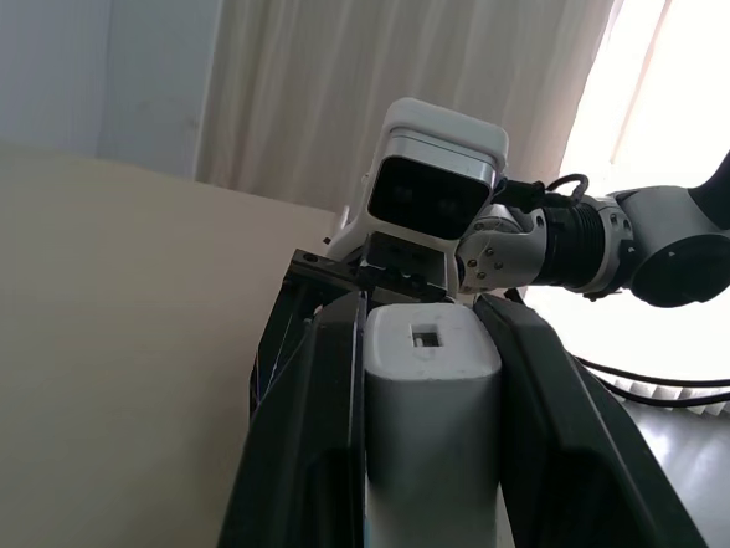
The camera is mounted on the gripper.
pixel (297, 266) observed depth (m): 0.192
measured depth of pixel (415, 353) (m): 0.078
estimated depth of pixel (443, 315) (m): 0.091
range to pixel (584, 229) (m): 0.291
